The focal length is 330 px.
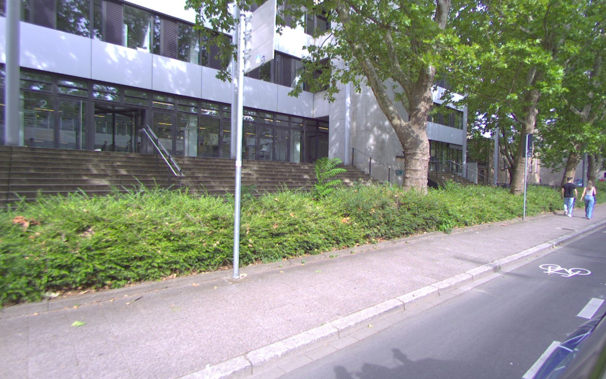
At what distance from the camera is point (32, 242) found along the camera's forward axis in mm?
3536

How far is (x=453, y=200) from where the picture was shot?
33.6 ft

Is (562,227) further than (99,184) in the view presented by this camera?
Yes

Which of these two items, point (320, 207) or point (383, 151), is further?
point (383, 151)

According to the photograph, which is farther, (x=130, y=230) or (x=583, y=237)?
(x=583, y=237)

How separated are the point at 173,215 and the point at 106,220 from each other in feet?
3.21

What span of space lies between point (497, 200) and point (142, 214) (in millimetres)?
12550

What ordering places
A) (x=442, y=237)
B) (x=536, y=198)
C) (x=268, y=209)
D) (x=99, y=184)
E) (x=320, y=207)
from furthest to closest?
1. (x=536, y=198)
2. (x=99, y=184)
3. (x=442, y=237)
4. (x=320, y=207)
5. (x=268, y=209)

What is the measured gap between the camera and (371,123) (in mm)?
19720

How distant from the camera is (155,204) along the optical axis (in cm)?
519

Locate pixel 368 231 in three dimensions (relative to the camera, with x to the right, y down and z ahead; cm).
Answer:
(140, 86, 701)

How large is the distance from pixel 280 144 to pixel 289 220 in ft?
66.7

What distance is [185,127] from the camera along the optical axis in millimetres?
17400

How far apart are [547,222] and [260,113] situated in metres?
19.0

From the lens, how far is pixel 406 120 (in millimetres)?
9404

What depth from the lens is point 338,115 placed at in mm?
20861

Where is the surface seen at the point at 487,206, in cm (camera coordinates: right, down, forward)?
(609, 54, 1090)

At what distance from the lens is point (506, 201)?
500 inches

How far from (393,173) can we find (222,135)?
34.9ft

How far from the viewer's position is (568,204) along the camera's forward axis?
15.0 meters

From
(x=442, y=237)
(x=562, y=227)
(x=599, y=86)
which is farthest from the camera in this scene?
(x=599, y=86)

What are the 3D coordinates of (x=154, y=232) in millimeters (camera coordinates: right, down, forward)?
(-1958, 540, 4388)

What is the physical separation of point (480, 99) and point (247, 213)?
20971mm
